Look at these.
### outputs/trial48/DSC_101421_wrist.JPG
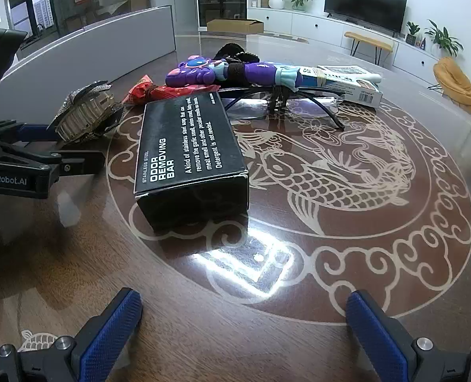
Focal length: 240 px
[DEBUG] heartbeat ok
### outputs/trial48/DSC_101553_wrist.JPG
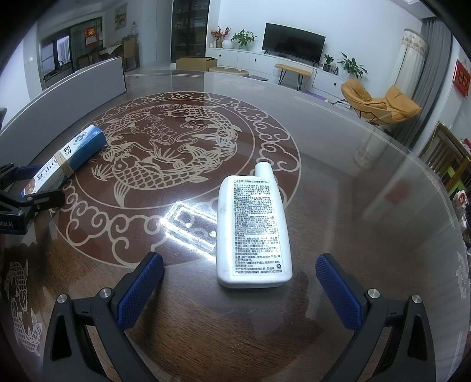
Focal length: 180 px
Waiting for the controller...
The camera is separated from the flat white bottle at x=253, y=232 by 5 inches.
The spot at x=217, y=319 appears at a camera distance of 4 inches.
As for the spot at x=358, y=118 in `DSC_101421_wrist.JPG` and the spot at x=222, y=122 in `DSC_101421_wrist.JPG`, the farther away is the spot at x=358, y=118 in `DSC_101421_wrist.JPG`.
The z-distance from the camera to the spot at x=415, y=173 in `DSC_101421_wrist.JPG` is 7 inches.
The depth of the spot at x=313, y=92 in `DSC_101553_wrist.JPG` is 81 inches.
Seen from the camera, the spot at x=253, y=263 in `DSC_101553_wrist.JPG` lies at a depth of 4 inches.
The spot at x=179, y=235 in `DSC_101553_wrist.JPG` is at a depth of 5 inches.
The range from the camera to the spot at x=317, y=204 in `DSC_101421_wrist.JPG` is 6 inches.
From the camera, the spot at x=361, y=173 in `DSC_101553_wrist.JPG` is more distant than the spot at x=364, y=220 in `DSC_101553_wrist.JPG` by 2 inches.
